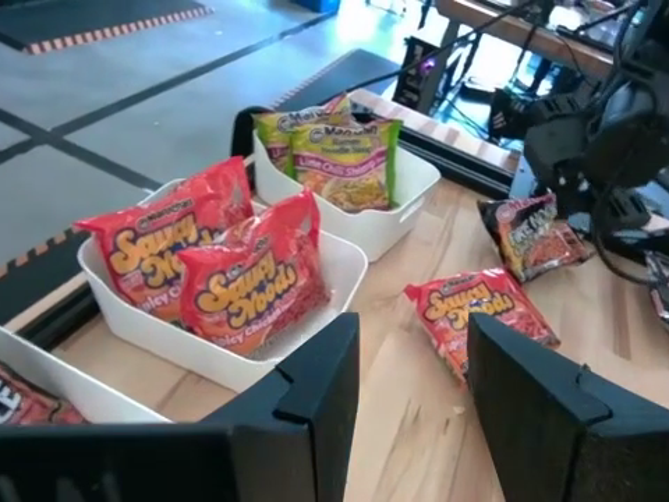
Depth-wise, of point 473,246 and point 85,127, the nearer is point 473,246.
Depth-wise, of point 186,163 and point 131,95, the nearer is point 186,163.
Depth-wise, of point 55,244 and point 298,299, the nearer is point 298,299.
Judging by eye, point 216,134 is 7.4 feet from the camera.
The estimated distance from point 131,95 to point 186,163 is 2.2 feet.
The real-world distance between point 473,246 and point 85,127 is approximately 6.7 feet.
